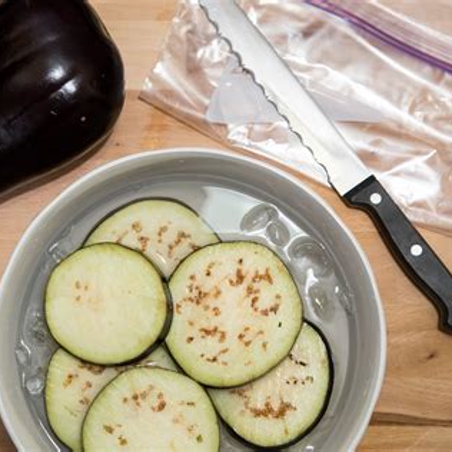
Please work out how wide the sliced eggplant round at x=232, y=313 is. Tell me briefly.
Edge to edge, the sliced eggplant round at x=232, y=313 spans 8.8 cm.
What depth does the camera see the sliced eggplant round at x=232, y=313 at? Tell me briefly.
The range from the camera to the sliced eggplant round at x=232, y=313 is 75.8 cm.
